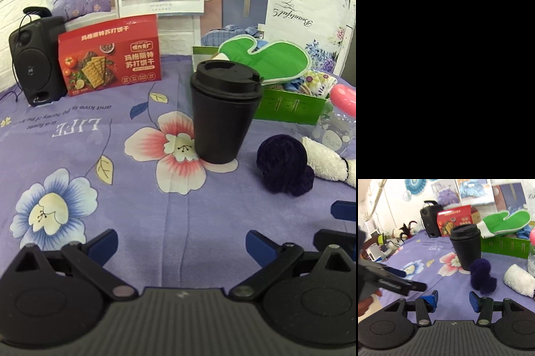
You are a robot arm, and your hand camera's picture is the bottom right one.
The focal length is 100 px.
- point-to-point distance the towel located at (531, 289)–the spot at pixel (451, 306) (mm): 171
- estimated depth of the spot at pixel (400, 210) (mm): 901
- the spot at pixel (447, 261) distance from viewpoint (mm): 361
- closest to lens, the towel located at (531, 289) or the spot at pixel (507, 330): spot at pixel (507, 330)
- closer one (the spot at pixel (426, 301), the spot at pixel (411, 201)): spot at pixel (426, 301)
